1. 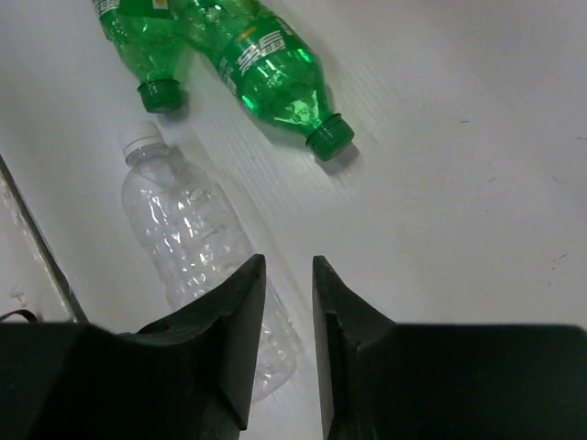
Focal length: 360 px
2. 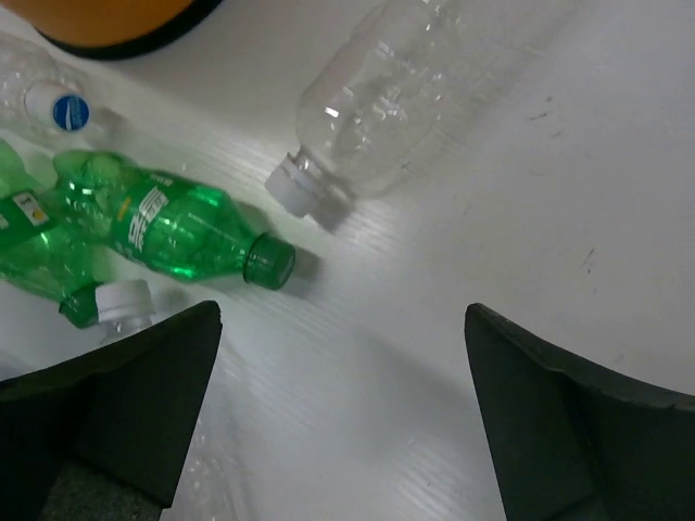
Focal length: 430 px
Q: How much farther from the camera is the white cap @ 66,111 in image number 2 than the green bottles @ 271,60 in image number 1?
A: 2.0 in
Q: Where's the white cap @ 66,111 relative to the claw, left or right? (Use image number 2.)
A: left
